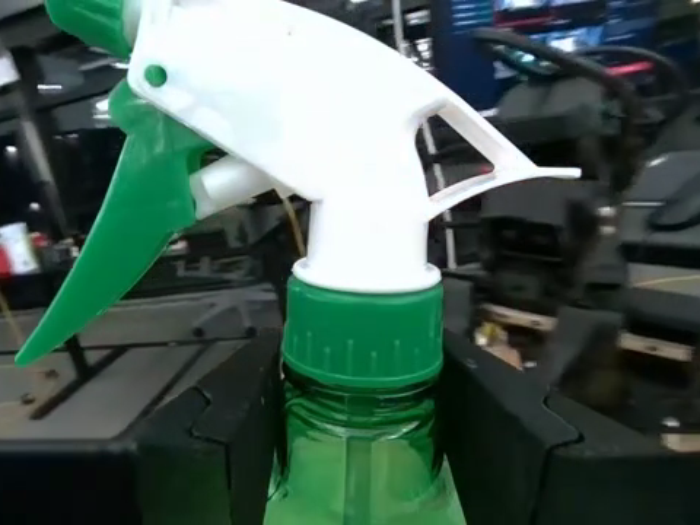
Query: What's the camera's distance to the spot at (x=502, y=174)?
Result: 95 mm
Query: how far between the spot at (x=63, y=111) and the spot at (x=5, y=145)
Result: 557 mm
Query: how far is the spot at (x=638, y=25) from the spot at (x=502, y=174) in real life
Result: 1277 mm
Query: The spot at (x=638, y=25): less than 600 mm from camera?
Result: no
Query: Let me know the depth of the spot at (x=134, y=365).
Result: 2714 mm
